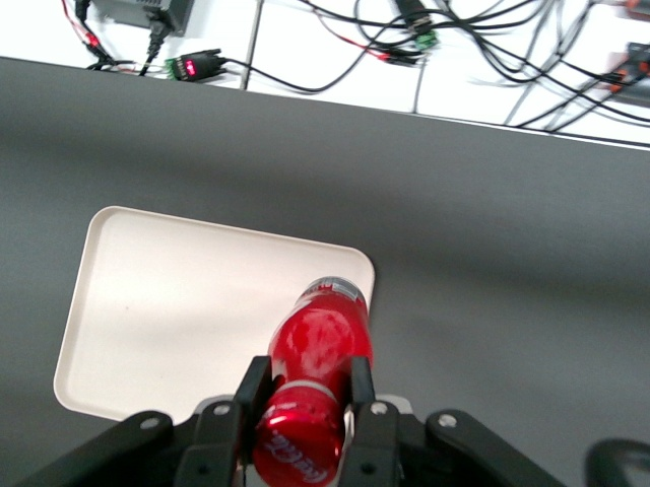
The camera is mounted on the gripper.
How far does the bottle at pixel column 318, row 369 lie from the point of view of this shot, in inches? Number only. 5.6
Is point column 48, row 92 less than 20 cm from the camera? No
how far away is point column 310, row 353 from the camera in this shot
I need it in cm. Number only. 14.9
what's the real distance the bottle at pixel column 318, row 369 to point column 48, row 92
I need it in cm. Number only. 61.8
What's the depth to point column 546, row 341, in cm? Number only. 47.3
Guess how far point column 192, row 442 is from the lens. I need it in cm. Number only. 9.4
